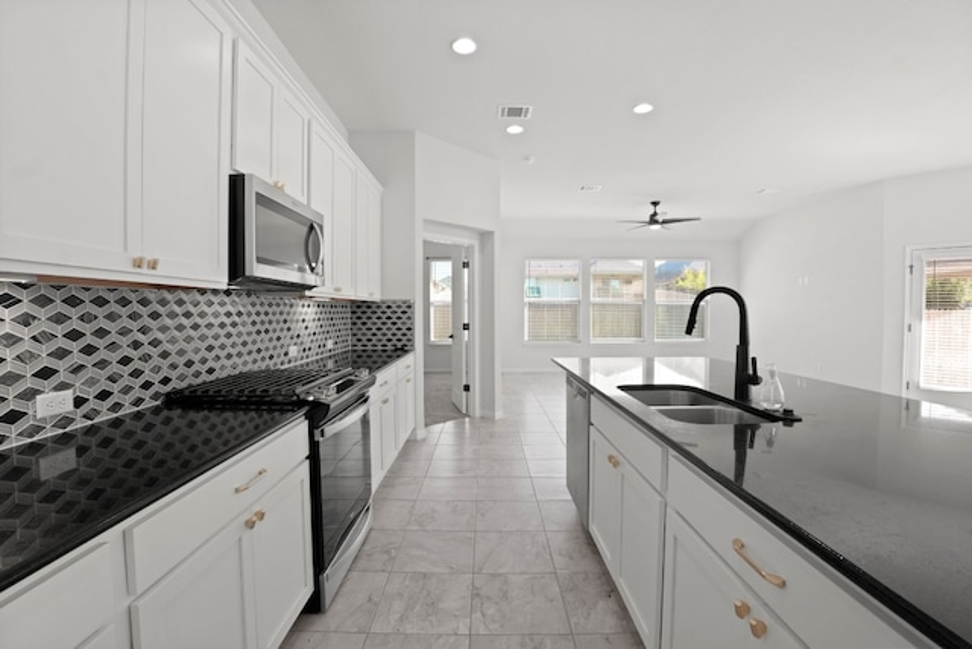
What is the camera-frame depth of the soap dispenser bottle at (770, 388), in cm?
148.8
